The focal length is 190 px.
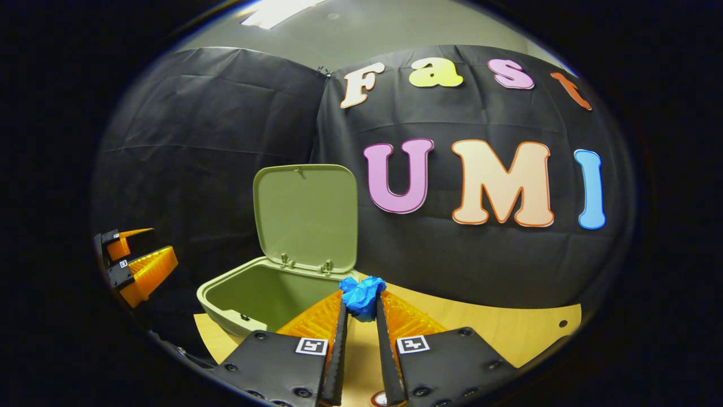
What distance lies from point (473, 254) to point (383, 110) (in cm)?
73.1

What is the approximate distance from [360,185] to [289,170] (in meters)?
0.521

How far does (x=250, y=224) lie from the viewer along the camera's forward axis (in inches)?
32.03

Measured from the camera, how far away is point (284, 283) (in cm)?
32.1

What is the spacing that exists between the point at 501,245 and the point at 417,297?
0.340 metres

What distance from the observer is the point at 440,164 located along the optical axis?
54.5 centimetres

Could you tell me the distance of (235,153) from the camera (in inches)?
26.41

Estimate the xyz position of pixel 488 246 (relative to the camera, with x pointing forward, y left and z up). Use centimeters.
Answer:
(45.5, -39.8, -8.4)

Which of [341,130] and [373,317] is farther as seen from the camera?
[341,130]

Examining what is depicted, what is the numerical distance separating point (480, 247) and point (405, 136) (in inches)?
20.19

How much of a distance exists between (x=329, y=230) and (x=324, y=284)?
107 mm

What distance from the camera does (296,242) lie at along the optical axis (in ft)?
0.998

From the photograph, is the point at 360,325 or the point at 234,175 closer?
the point at 360,325

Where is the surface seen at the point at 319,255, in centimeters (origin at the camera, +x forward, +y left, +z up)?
(30.4, 6.3, -6.5)

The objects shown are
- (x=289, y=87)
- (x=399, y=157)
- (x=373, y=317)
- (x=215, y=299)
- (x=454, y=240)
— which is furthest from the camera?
(x=289, y=87)

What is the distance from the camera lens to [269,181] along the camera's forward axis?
0.912ft

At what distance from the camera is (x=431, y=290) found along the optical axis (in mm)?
593

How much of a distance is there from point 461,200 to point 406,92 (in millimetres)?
560

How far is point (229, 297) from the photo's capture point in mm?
221

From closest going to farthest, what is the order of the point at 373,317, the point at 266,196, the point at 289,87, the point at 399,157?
the point at 373,317
the point at 266,196
the point at 399,157
the point at 289,87

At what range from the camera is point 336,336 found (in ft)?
0.252

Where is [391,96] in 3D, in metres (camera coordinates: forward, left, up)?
(0.638, -0.153, 0.627)

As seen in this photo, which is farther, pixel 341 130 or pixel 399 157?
pixel 341 130
